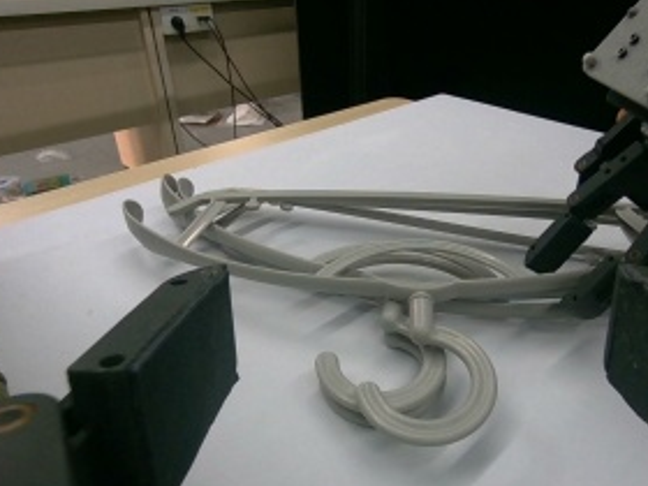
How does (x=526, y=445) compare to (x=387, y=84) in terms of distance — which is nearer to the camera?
(x=526, y=445)

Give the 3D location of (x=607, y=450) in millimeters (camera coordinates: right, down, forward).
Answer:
(128, 94, 211)

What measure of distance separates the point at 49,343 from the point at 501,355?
251mm

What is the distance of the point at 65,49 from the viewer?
1479 mm

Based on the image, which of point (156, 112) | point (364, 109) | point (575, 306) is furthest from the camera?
point (156, 112)

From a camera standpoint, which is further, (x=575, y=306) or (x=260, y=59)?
(x=260, y=59)

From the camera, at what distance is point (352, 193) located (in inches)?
14.91

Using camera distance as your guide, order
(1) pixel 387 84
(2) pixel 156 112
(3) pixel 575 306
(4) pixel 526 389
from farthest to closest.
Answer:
(2) pixel 156 112
(1) pixel 387 84
(3) pixel 575 306
(4) pixel 526 389

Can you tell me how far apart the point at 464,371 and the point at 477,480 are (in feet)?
0.209

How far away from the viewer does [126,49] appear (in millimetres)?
1554

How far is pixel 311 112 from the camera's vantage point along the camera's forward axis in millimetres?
1544

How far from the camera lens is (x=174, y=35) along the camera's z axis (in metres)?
1.588

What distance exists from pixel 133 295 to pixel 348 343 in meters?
0.145

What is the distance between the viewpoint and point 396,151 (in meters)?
0.529

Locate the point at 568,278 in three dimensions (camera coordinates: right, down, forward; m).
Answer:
(0.138, 0.020, 0.269)

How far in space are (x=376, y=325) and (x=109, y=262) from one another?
197 mm

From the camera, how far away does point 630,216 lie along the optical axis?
31.6 cm

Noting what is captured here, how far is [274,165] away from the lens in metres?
0.507

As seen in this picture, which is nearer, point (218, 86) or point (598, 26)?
point (598, 26)

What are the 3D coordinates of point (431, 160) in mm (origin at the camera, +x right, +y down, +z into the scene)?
(111, -84, 506)

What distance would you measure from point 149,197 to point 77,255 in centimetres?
9.5

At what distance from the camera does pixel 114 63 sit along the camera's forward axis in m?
1.555

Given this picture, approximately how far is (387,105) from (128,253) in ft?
1.573
